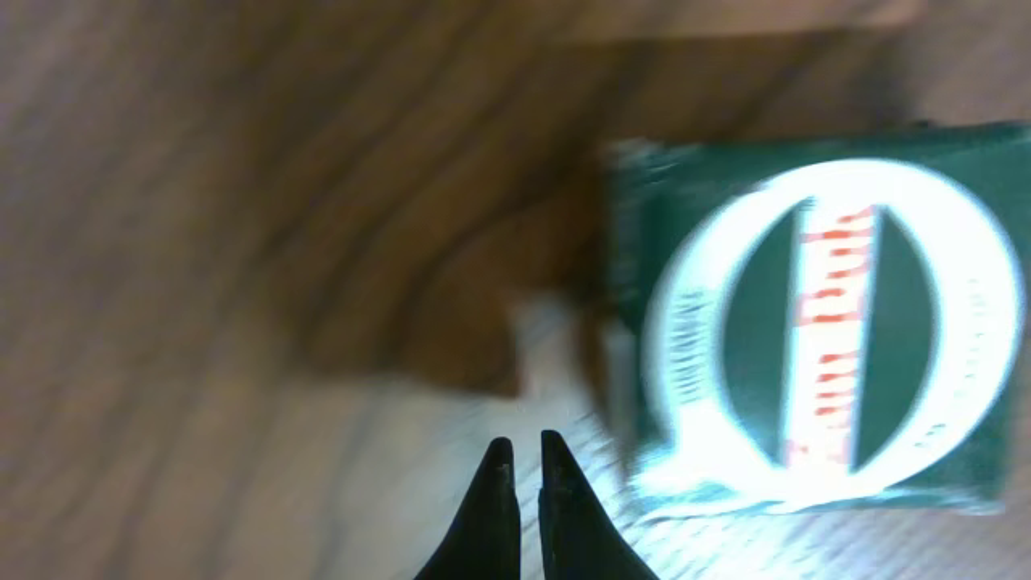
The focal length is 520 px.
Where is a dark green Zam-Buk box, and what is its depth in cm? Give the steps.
Location: (817, 256)
Endpoints: (818, 140), (824, 506)
Size in the image = √((824 - 818)² + (506 - 140)²) = 366 px
True size ≈ 6.0 cm
Depth = focal length × true size / size in the image = 520 × 6.0 / 366 = 8.5 cm
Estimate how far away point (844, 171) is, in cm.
7.6
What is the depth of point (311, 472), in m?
0.115
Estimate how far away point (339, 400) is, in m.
0.111
